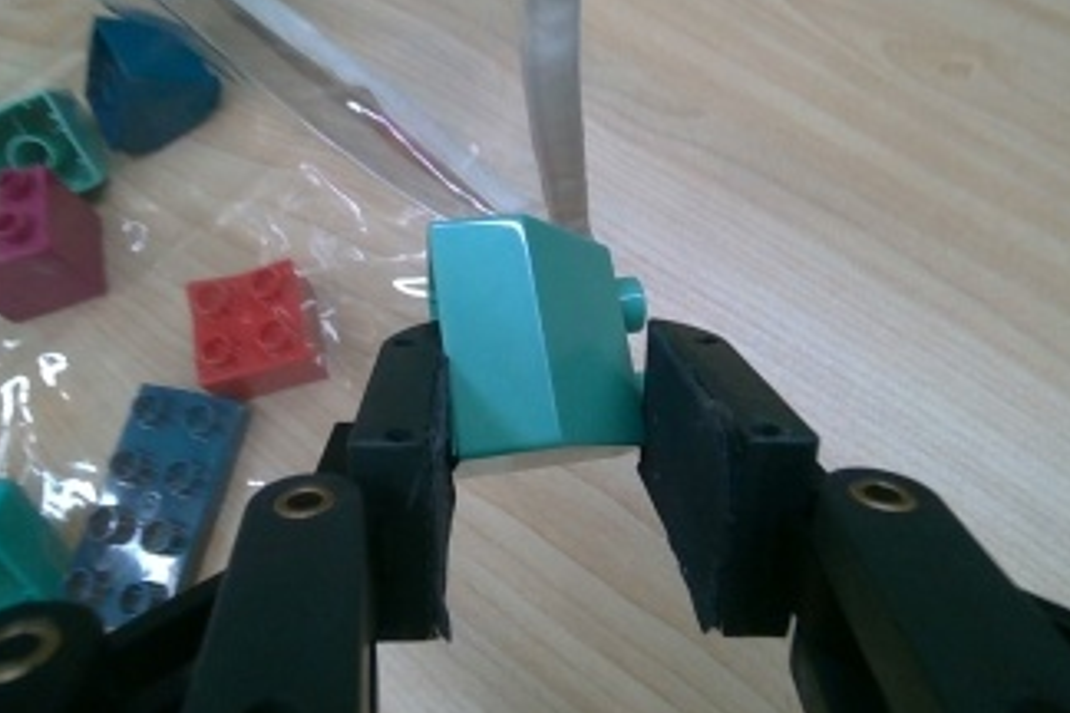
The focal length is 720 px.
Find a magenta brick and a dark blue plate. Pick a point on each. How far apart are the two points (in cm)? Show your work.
Magenta brick: pixel (44, 236), depth ≈ 20.4 cm
Dark blue plate: pixel (163, 476), depth ≈ 19.2 cm
Gap in the image plane ≈ 7.8 cm
Depth gap = 20.4 - 19.2 = 1.2 cm
Total distance = √(gap in the image plane² + depth gap²) = √(7.8² + 1.2²) = 7.9 cm
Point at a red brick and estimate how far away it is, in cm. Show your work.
Position in the image: (252, 328)
Opposite edges: (193, 346), (324, 315)
Apparent span = √((324 - 193)² + (346 - 315)²) = 135 px
True span ≈ 3.8 cm
Distance from the camera = focal length · true span / apparent span = 720 · 3.8 / 135 = 20.3 cm
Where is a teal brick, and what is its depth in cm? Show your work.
Position in the image: (533, 341)
Opposite edges: (532, 220), (547, 454)
Apparent span = √((547 - 532)² + (454 - 220)²) = 234 px
True span ≈ 3.0 cm
Distance from the camera = focal length · true span / apparent span = 720 · 3.0 / 234 = 9.2 cm
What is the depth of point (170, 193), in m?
0.24
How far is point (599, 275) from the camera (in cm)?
10.2
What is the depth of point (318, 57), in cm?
25.3
